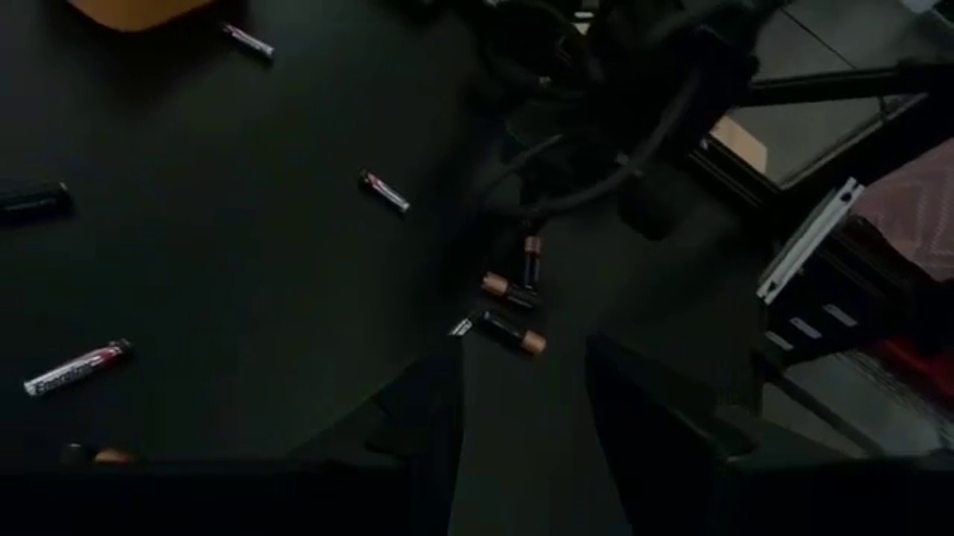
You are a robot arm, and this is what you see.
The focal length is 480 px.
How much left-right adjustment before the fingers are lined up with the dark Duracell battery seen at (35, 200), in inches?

10.3 left

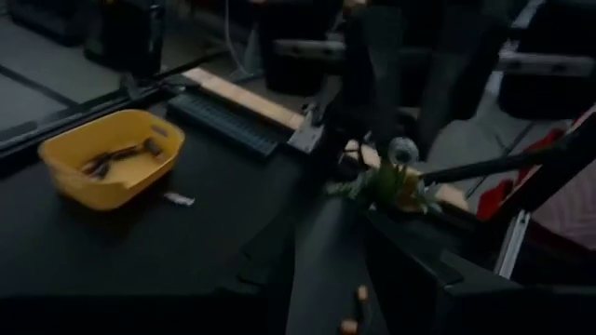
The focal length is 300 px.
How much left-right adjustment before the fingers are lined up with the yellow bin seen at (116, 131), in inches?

11.1 left

